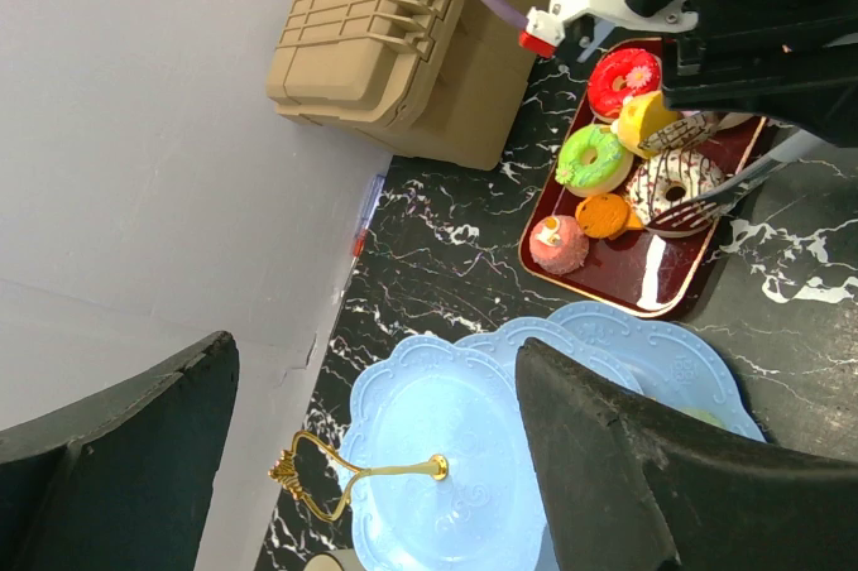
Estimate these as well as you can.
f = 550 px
Suppose the image is rotated 180 degrees. Which of the pink donut at 559,244 or the red donut at 626,77 would end up nearer the top edge?
[A] the red donut [B] the pink donut
[B]
Would you need to add to the red donut at 626,77's x-coordinate to reach the centre's x?
[A] yes [B] no
[B]
Does a rightward nudge carry the dark red tray at 640,267 away from the centre or toward the centre of the image?
[A] toward the centre [B] away from the centre
[B]
Which half of the picture would contain the part of the dark red tray at 640,267, left or right, after a flip that keeps the left and right edges where they are?
[A] left [B] right
[B]
